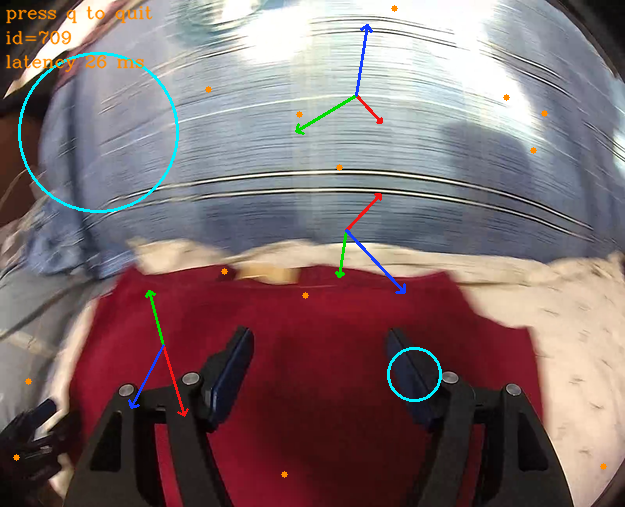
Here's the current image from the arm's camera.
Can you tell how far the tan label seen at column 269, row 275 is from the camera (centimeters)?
The camera is 19.7cm from the tan label seen at column 269, row 275.
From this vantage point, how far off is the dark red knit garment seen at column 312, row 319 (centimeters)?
16.8cm, roughly.
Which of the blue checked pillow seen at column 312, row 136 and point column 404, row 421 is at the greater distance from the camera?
The blue checked pillow seen at column 312, row 136 is more distant.
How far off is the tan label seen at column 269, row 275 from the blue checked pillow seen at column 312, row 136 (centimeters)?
Around 11.4cm, point to point.
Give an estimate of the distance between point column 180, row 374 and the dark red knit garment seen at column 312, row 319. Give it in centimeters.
The distance is about 10.8cm.
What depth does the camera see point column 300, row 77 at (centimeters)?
I'd say 12.9cm.
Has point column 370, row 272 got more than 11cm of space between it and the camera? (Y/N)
Y
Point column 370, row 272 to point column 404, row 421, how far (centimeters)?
They're about 11.7cm apart.
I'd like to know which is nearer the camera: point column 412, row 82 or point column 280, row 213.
The closer one is point column 412, row 82.
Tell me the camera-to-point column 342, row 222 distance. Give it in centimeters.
Estimated at 18.0cm.
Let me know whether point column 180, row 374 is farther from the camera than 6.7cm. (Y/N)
Y
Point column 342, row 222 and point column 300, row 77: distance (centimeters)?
About 11.4cm apart.
